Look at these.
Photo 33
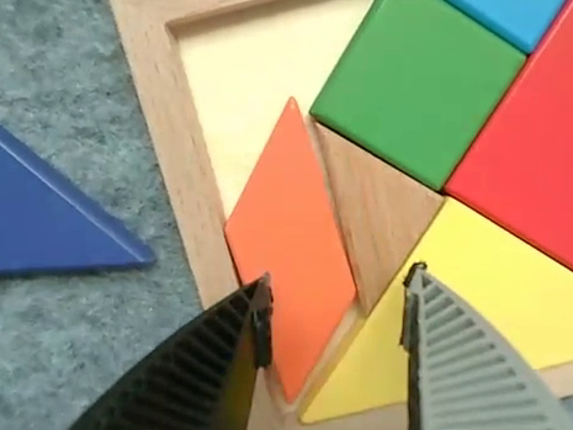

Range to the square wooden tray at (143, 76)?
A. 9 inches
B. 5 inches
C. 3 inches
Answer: B. 5 inches
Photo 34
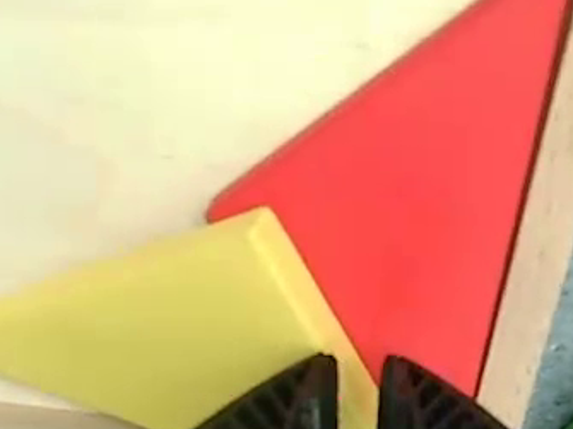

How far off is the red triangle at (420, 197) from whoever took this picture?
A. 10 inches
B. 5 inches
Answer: B. 5 inches
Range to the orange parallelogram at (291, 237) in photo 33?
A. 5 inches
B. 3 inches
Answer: A. 5 inches
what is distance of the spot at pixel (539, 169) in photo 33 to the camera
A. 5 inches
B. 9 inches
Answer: A. 5 inches
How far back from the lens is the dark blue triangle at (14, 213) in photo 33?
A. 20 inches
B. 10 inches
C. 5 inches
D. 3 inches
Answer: C. 5 inches
